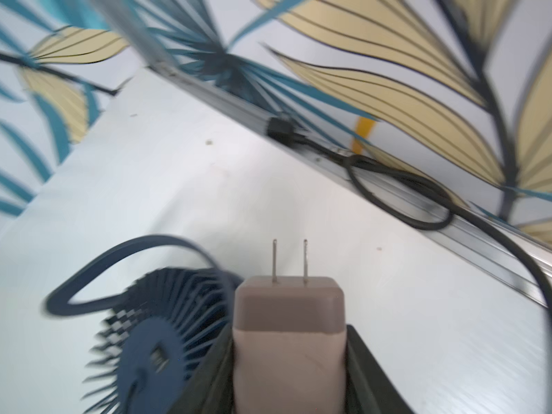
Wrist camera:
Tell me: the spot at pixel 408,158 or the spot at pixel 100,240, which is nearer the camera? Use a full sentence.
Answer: Looking at the spot at pixel 408,158 and the spot at pixel 100,240, what sits nearer the lens is the spot at pixel 408,158.
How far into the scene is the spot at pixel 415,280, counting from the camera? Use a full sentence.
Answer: Judging by eye, the spot at pixel 415,280 is 0.171 m from the camera.
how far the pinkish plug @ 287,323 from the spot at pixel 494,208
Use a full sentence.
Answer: A straight line from the pinkish plug @ 287,323 to the spot at pixel 494,208 would be 0.213 m long.
